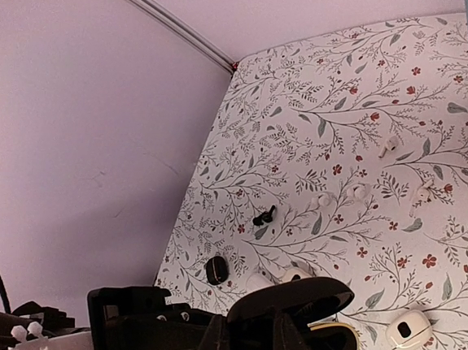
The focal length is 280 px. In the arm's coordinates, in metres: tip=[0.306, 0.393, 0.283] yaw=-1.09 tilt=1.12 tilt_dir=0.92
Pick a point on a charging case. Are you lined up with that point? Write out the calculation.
Charging case: at (408, 331)
Where the gripper would land if it went straight down: (405, 307)
Offset right in the image ≈ 0.006 m
Offset up in the image ≈ -0.029 m
Image right, in the arm's axes = (cos(yaw), sin(yaw)) = (cos(-1.09), sin(-1.09)) = (0.462, -0.887)
Image up, in the arm's axes = (-sin(yaw), cos(yaw)) = (0.887, 0.462)
Move = offset right × image right + offset up × image up = 0.006 × (0.462, -0.887) + (-0.029) × (0.887, 0.462) = (-0.023, -0.019) m
Target = tip + move = (0.306, 0.393) + (-0.023, -0.019) = (0.283, 0.374) m
Distance to move = √((-0.023)² + (-0.019)²) = 0.030 m
Lined up (within 0.02 m)? 0.030 ≥ 0.02, so no
